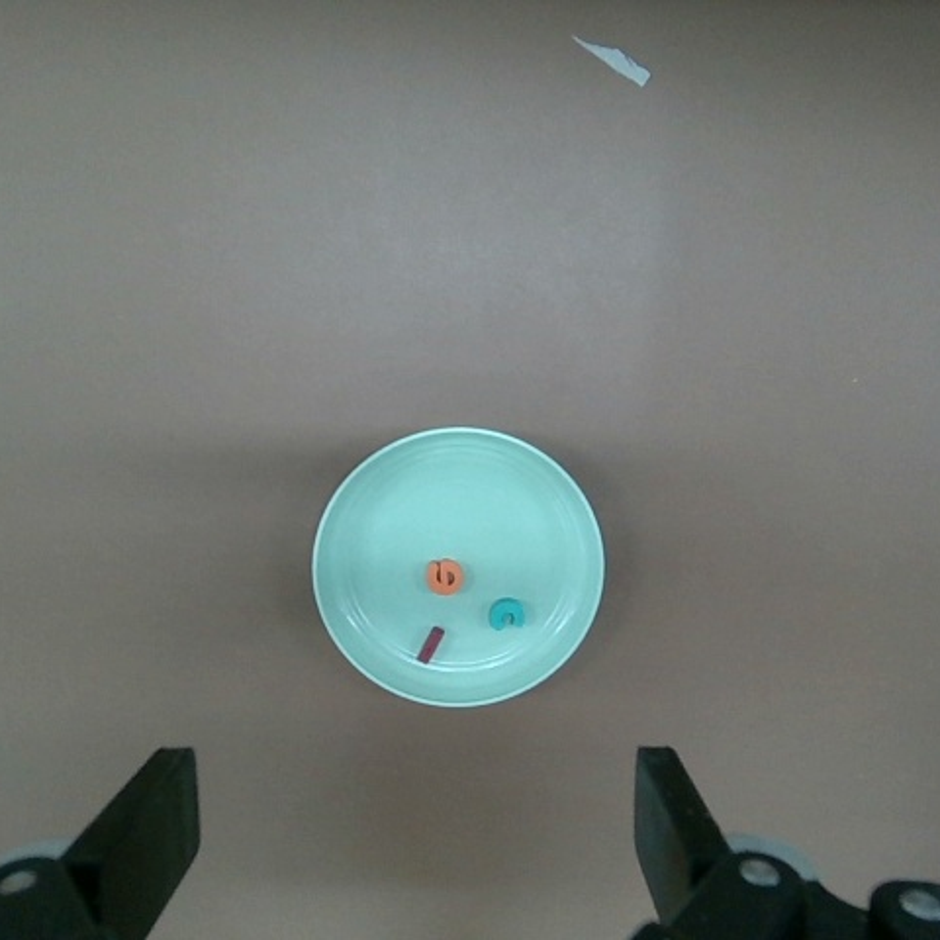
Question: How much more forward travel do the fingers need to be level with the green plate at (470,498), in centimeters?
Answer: Roughly 36.5 centimeters ahead of the tips.

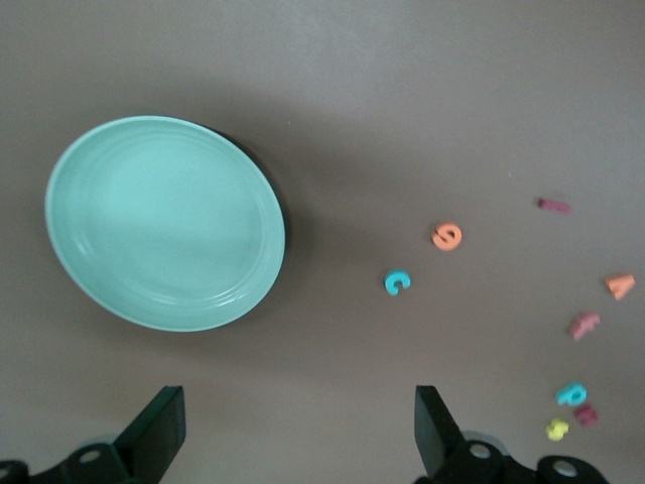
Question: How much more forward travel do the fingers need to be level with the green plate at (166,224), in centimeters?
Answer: Roughly 19.1 centimeters ahead of the tips.

